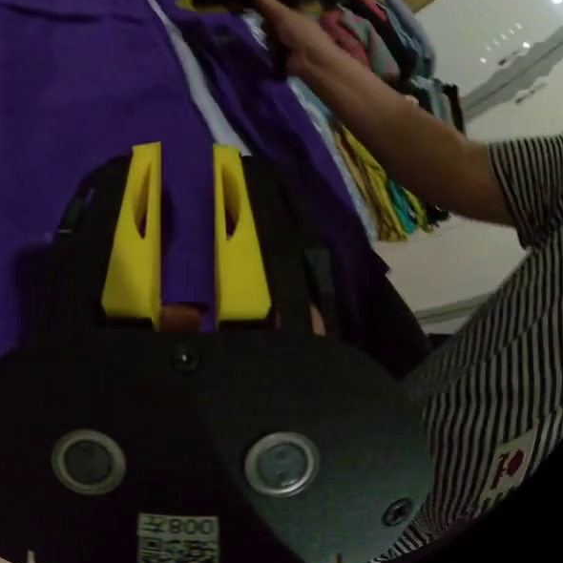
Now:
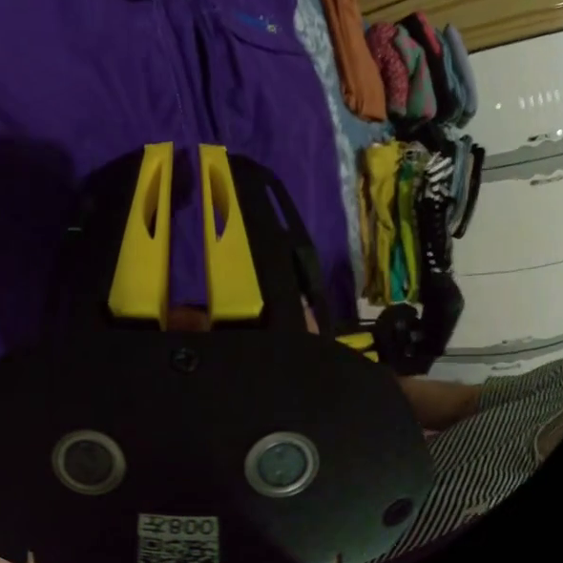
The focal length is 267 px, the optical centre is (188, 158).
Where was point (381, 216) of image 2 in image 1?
[366, 159]
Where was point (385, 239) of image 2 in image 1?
[377, 179]
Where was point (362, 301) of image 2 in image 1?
[376, 243]
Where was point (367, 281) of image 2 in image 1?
[376, 222]
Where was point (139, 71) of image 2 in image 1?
[135, 65]
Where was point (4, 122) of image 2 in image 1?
[65, 92]
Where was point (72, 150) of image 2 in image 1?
[105, 105]
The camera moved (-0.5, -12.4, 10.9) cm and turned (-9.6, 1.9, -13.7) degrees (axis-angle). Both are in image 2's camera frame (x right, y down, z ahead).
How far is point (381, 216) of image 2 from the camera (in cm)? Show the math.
Match in image 1: (366, 159)
Lens distortion: too large to triangulate
Depth: about 50.2 cm
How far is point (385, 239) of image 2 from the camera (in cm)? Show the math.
Match in image 1: (377, 179)
Lens distortion: too large to triangulate
Depth: about 50.2 cm
